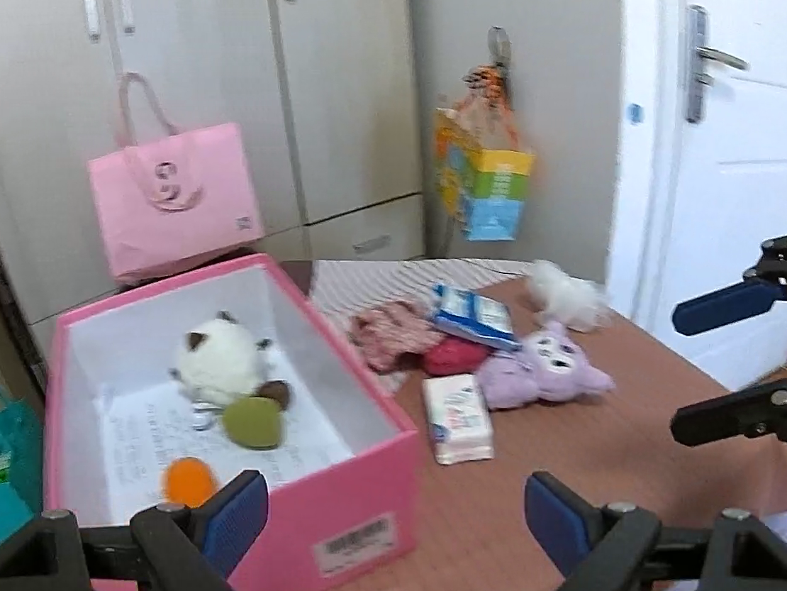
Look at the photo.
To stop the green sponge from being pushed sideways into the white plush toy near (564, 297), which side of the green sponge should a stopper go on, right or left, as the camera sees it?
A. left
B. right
B
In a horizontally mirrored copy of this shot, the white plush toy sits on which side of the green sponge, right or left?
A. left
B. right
A
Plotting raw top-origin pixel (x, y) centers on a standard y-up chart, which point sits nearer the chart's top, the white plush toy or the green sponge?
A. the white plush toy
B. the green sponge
B
